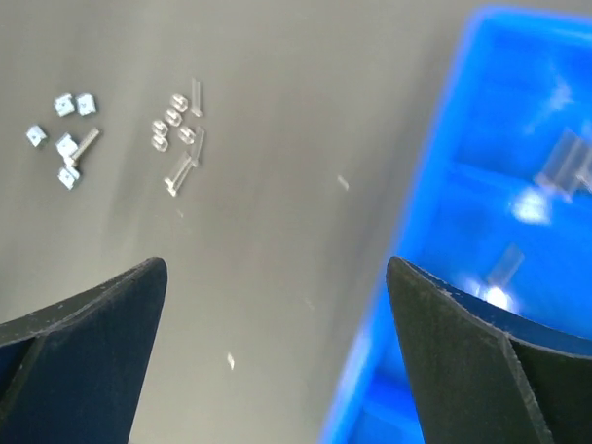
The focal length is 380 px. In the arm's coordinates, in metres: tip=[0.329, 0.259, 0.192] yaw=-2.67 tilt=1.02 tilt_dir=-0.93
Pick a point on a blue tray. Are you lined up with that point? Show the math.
Blue tray: at (522, 86)
Where the gripper would land if lowered straight down: (334, 262)
Gap right in the picture ≈ 0.141 m
Gap up in the picture ≈ 0.128 m
Picture right, in the arm's axes = (cos(yaw), sin(yaw)) = (cos(-2.67), sin(-2.67)) = (-0.891, -0.454)
Picture up, in the arm's axes = (-sin(yaw), cos(yaw)) = (0.454, -0.891)
Move = gap right × picture right + gap up × picture up = 0.141 × (-0.891, -0.454) + 0.128 × (0.454, -0.891) = (-0.068, -0.178) m
Target = tip + move = (0.329, 0.259) + (-0.068, -0.178) = (0.261, 0.081) m
Length of the move = √((-0.068)² + (-0.178)²) = 0.191 m
Lined up (within 0.02 m)? 0.191 ≥ 0.02, so no
